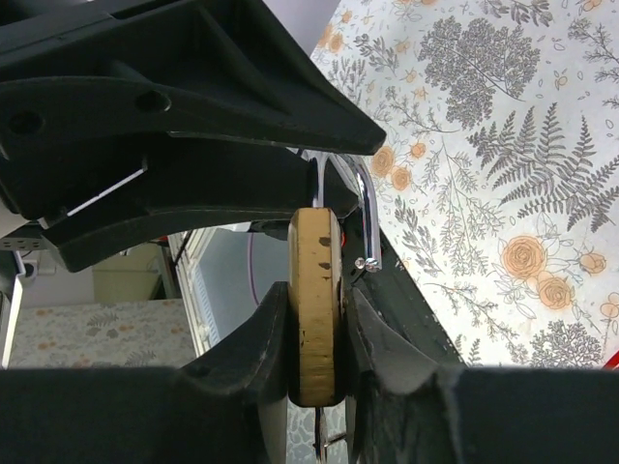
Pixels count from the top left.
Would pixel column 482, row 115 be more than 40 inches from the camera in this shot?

no

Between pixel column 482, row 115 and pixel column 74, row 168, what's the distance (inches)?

15.2 inches

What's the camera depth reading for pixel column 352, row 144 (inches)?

5.8 inches

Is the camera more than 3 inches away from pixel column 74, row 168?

yes

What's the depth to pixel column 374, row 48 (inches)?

21.8 inches

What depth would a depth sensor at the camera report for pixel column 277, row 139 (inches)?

5.6 inches

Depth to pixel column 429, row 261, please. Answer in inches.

18.0 inches

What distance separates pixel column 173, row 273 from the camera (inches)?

111.4 inches

